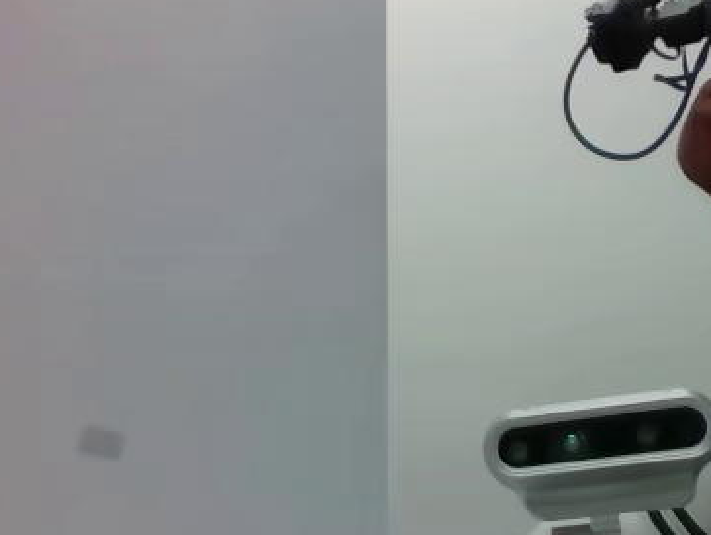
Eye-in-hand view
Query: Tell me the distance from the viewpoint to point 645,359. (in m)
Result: 1.103 meters
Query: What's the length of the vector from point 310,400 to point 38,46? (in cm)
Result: 32.3 centimeters
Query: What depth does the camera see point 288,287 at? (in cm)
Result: 88.6 centimeters
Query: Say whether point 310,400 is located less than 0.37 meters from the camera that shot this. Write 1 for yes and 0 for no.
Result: 0
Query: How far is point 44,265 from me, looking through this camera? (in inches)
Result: 34.2 inches
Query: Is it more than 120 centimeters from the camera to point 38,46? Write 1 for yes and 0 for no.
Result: 0
